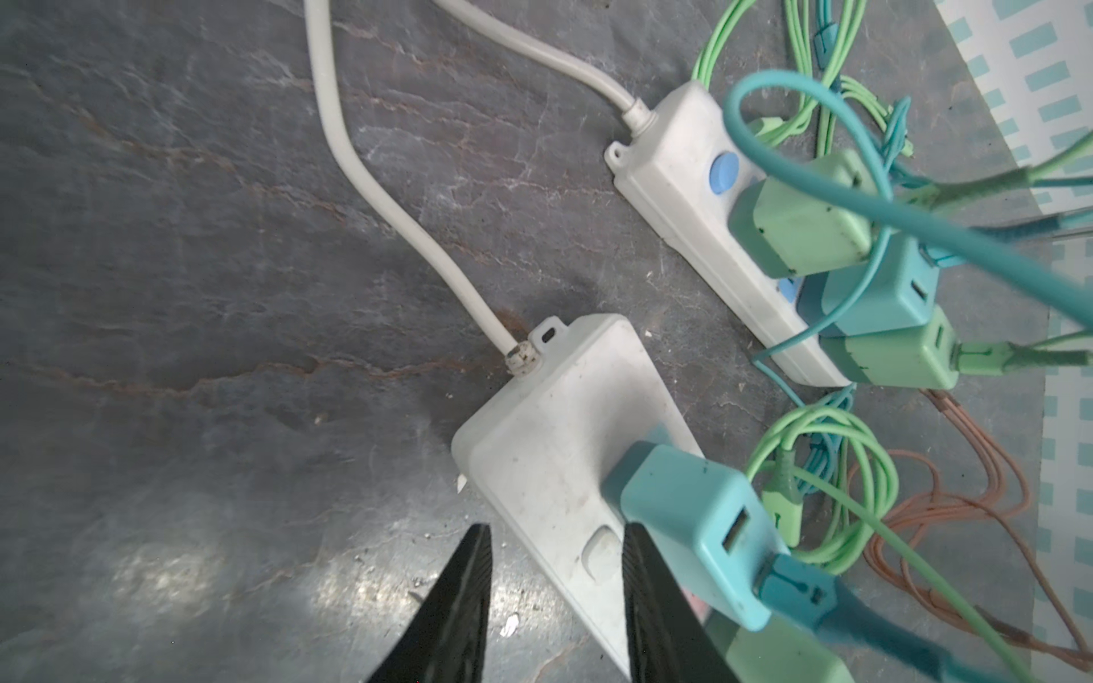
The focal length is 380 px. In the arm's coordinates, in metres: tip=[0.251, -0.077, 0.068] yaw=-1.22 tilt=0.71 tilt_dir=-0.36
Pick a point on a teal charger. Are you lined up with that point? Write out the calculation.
Teal charger: pixel (696, 503)
Spot straight below the gripper: (503, 507)
Offset right in the picture: about 0.040 m
Offset up in the picture: about 0.005 m
Picture right, in the arm's axes = (cos(yaw), sin(yaw)) = (cos(-1.22), sin(-1.22)) = (0.344, -0.939)
Picture up, in the arm's axes = (-sin(yaw), cos(yaw)) = (0.939, 0.344)
Move = offset right * picture right + offset up * picture up = 0.040 * (0.344, -0.939) + 0.005 * (0.939, 0.344) = (0.018, -0.036) m
New position = tip + move = (0.251, -0.077) + (0.018, -0.036) = (0.269, -0.113) m
Distance to move = sqrt(0.018^2 + (-0.036)^2) = 0.040 m
Lined up (within 0.02 m)? 0.040 >= 0.02, so no
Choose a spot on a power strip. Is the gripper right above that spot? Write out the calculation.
Power strip: pixel (662, 167)
Spot straight below the gripper: (503, 507)
Offset right in the picture: about 0.070 m
Offset up in the picture: about 0.117 m
Picture right, in the arm's axes = (cos(yaw), sin(yaw)) = (cos(-1.22), sin(-1.22)) = (0.344, -0.939)
Picture up, in the arm's axes = (-sin(yaw), cos(yaw)) = (0.939, 0.344)
Move = offset right * picture right + offset up * picture up = 0.070 * (0.344, -0.939) + 0.117 * (0.939, 0.344) = (0.134, -0.025) m
New position = tip + move = (0.251, -0.077) + (0.134, -0.025) = (0.385, -0.102) m
Distance to move = sqrt(0.134^2 + (-0.025)^2) = 0.136 m
Lined up (within 0.02 m)? 0.136 >= 0.02, so no
